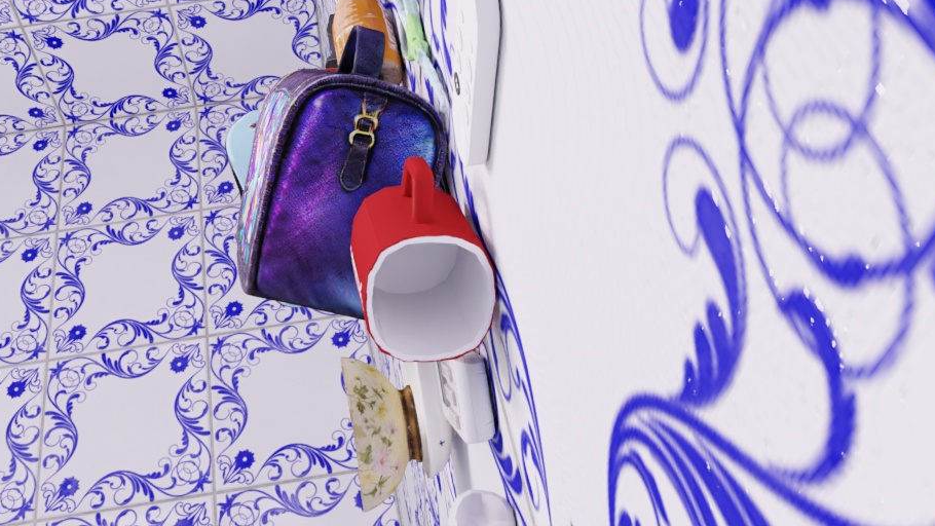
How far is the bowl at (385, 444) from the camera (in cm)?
88.8
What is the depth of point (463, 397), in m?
0.683
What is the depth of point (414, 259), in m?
0.558
